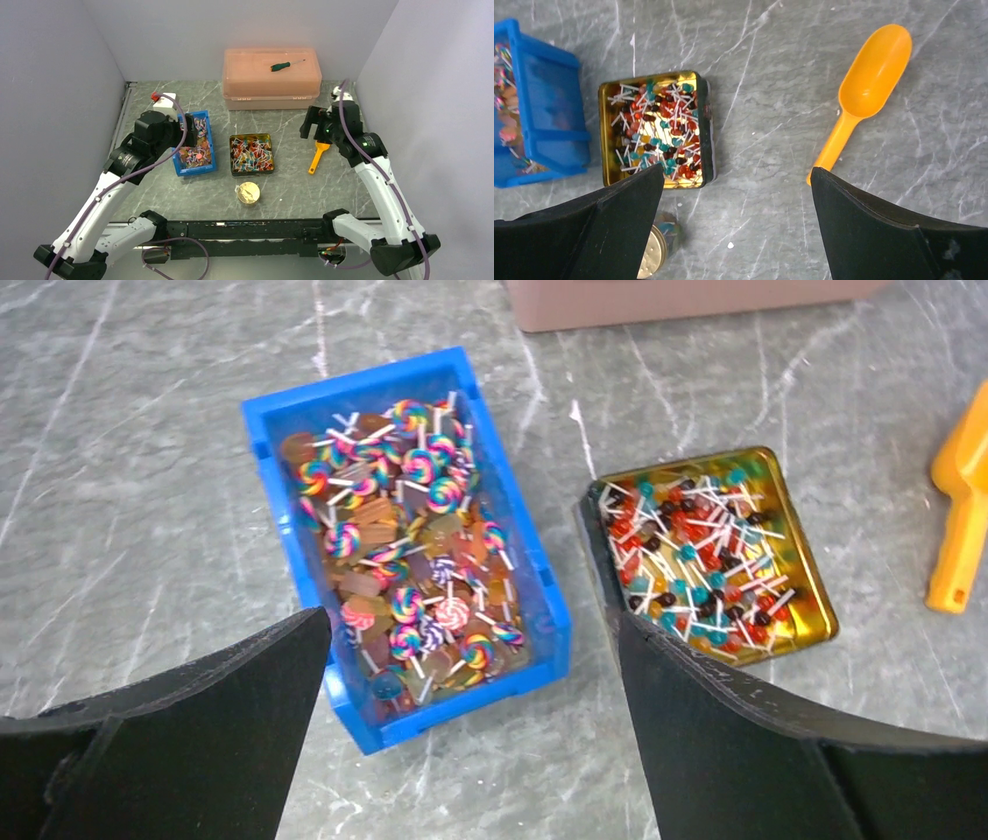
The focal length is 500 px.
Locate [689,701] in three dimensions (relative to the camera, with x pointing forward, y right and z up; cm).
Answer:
(9.6, 3.8, -2.7)

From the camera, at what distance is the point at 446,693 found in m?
0.369

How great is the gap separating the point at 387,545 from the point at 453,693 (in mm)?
120

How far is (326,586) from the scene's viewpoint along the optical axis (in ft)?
1.133

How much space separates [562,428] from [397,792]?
0.341 meters

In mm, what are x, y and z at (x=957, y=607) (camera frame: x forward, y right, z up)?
(453, 423, -40)

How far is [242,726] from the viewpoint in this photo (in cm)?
9.9

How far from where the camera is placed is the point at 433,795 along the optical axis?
0.386 metres

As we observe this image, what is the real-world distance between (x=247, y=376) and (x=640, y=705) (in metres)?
0.452

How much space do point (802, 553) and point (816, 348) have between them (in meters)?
0.256

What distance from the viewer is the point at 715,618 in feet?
1.416

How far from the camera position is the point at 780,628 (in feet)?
1.424

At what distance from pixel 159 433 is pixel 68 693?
0.701 ft

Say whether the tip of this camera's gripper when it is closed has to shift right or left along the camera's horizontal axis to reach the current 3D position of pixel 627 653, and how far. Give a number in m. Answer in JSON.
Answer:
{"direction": "right", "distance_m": 0.044}

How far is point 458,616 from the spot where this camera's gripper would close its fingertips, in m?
0.239

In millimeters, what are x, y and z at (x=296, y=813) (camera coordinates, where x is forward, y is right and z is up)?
(372, -146, -186)

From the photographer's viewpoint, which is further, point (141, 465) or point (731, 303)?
point (731, 303)

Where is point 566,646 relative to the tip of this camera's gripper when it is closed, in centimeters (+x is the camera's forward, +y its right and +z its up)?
(18.3, 5.5, -3.8)

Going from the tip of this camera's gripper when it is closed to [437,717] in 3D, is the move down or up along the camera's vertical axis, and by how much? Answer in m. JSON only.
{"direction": "down", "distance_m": 0.088}

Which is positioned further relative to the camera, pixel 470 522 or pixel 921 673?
pixel 921 673

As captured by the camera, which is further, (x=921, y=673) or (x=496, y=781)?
(x=921, y=673)

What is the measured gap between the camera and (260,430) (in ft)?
1.040

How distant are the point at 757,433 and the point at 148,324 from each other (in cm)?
57.5

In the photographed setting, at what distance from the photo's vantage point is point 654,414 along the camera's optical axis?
0.483 meters

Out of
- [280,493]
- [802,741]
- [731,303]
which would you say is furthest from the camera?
[731,303]

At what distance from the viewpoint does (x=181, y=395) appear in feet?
1.414

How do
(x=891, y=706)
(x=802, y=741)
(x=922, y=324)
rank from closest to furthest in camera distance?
(x=802, y=741), (x=891, y=706), (x=922, y=324)
